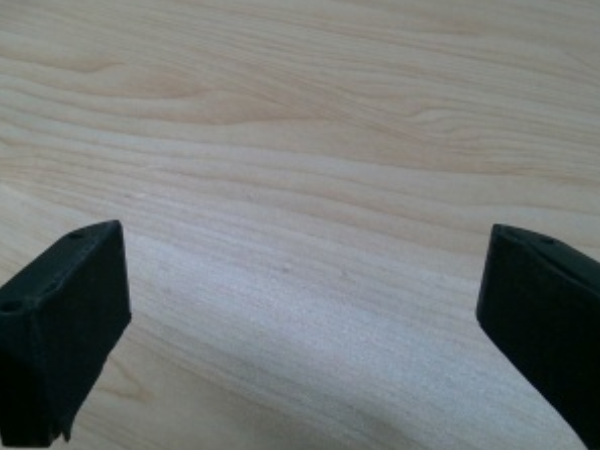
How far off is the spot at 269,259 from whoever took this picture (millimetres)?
approximately 155 millimeters
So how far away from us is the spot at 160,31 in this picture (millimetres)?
approximately 231 millimeters
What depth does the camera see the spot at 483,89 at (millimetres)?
approximately 217 millimeters
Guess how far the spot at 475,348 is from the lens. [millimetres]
approximately 142 millimeters
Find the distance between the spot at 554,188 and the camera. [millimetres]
approximately 183 millimeters
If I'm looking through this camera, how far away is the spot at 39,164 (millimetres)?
approximately 173 millimeters
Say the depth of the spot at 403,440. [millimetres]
approximately 125 millimeters
